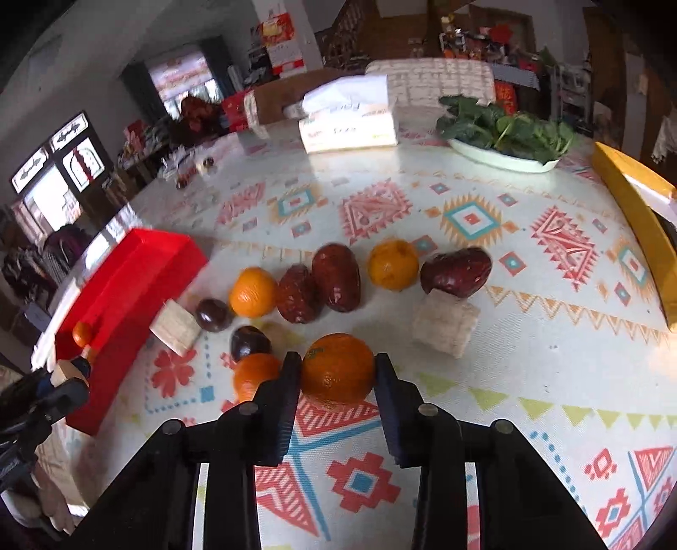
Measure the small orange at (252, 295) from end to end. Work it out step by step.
Physical size ≈ 3.4 cm
Edges: (251, 318), (254, 267)
Size in pixels = sqrt((254 - 251)^2 + (318 - 267)^2) = 51 px
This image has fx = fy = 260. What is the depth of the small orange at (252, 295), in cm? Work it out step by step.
Depth = focal length * physical size / size in pixels = 260 * 3.4 / 51 = 17.3 cm
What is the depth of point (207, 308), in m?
0.166
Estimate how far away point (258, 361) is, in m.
0.128
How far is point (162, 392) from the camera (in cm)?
16.0
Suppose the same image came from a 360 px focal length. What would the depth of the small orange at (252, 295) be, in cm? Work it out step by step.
Depth = focal length * physical size / size in pixels = 360 * 3.4 / 51 = 24.0 cm
